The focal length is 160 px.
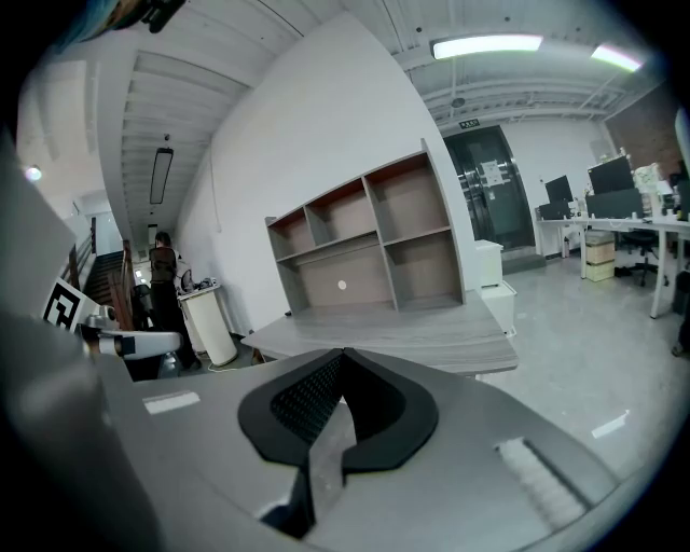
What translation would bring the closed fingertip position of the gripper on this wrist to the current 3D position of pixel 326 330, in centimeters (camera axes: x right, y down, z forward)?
(-6.7, 18.4, 51.7)

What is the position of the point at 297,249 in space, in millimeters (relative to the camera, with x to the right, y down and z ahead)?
(-290, -131, 961)

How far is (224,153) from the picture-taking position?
118.3 centimetres

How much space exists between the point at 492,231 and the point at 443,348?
3.29 meters

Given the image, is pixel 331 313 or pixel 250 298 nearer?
pixel 331 313

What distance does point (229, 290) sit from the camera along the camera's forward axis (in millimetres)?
1564

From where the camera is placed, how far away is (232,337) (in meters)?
1.82

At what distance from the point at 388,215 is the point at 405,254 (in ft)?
0.62

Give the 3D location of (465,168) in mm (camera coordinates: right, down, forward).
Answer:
(2243, -1909, 2320)

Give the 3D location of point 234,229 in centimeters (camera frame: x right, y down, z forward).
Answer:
(-98.4, -37.5, 126.7)

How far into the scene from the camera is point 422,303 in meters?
0.61

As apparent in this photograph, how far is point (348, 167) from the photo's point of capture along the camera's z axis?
702mm

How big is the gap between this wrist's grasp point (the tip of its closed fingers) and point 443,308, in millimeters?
544

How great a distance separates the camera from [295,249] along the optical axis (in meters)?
0.96

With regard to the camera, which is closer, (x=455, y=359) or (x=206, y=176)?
(x=455, y=359)

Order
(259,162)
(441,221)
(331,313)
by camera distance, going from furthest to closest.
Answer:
1. (259,162)
2. (331,313)
3. (441,221)

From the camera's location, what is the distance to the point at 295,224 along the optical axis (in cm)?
92.5

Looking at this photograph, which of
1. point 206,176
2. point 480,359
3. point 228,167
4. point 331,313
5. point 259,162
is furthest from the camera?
point 206,176

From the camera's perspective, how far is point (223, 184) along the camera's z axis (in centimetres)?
125.6

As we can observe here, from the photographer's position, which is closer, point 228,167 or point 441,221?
point 441,221

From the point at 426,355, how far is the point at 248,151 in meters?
1.65

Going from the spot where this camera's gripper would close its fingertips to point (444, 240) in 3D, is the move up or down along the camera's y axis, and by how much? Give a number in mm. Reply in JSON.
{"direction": "up", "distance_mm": 174}

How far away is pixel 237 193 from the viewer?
1.16 m

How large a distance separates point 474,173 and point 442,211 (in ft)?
10.23

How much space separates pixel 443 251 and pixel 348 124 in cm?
75.3

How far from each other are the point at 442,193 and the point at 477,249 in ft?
2.13

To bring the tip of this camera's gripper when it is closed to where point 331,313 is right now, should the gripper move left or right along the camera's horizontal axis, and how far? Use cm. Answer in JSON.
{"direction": "left", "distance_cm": 6.0}
